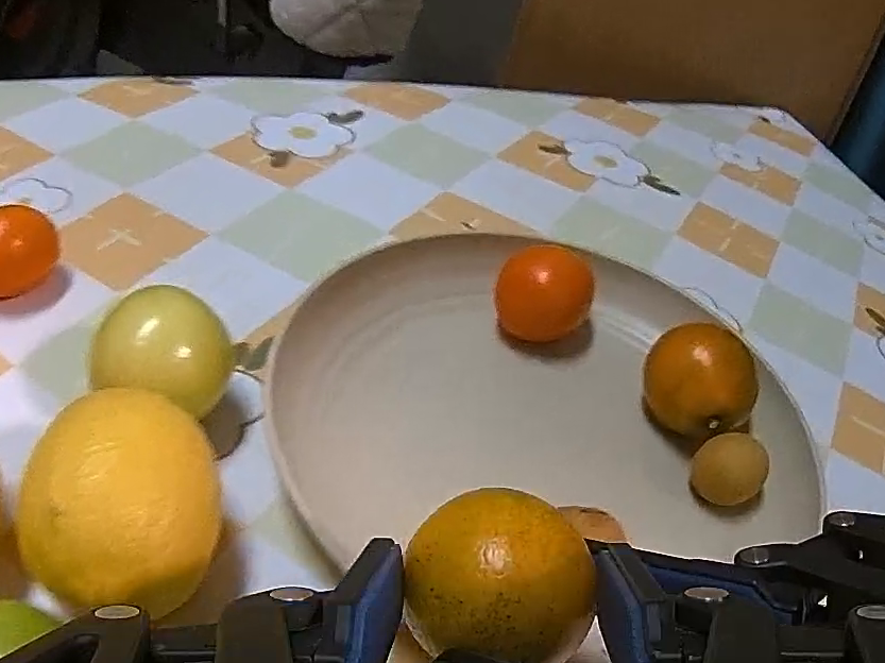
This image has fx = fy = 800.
The camera depth at the tangerine at 546,289 is 29.8 cm.
For the tangerine at 546,289, the width is 3.8 cm.
